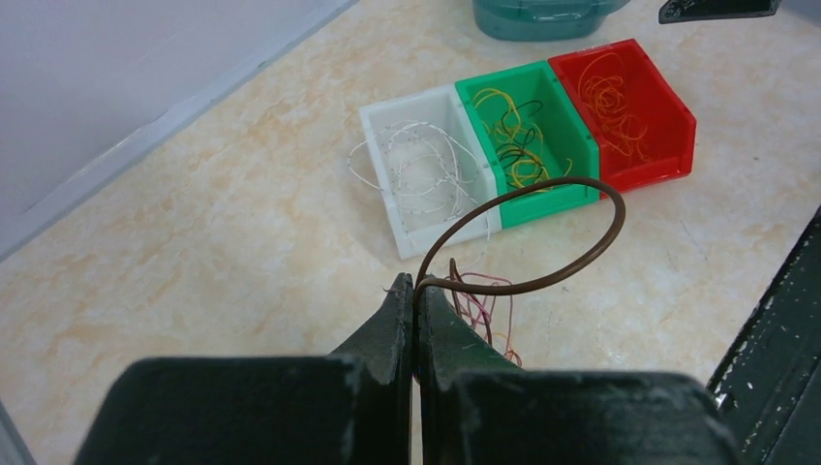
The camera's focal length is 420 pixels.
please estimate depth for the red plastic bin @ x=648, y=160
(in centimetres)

51.9 centimetres

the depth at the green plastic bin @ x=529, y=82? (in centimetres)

51.9 centimetres

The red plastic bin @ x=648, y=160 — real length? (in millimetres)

182 millimetres

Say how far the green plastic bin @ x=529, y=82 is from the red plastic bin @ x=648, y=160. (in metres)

0.178 metres

